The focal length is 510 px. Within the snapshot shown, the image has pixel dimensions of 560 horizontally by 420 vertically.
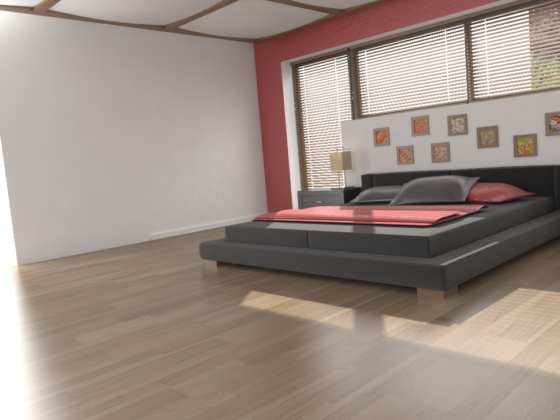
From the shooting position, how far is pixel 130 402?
71.5 inches

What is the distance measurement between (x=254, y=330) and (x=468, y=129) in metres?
3.48

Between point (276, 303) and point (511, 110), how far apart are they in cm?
314

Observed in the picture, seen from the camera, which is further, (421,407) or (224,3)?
(224,3)

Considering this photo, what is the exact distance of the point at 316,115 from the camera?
22.3 ft

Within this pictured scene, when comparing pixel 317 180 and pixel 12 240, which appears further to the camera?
pixel 317 180

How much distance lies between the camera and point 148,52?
235 inches

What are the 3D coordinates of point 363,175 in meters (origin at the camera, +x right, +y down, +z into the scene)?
(0.93, -0.38, 5.74)

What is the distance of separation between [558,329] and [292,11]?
14.0ft

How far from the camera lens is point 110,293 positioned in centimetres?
352

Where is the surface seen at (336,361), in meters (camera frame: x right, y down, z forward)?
(0.22, 0.60, 2.03)

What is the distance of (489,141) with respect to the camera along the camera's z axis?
4886mm

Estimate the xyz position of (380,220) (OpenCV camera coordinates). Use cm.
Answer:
(69, 8, 354)

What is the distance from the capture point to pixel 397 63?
577 cm

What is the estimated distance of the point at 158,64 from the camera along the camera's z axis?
6072mm

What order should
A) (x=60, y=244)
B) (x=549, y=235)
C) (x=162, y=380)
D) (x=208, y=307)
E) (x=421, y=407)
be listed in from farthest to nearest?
(x=60, y=244) > (x=549, y=235) > (x=208, y=307) > (x=162, y=380) > (x=421, y=407)

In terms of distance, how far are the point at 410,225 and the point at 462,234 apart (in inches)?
12.7

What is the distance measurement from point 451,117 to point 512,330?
332cm

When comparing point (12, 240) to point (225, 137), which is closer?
point (12, 240)

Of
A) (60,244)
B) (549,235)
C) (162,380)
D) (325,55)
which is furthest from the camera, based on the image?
(325,55)

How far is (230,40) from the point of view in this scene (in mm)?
6844

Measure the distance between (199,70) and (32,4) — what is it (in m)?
2.25

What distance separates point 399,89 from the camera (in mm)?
5880
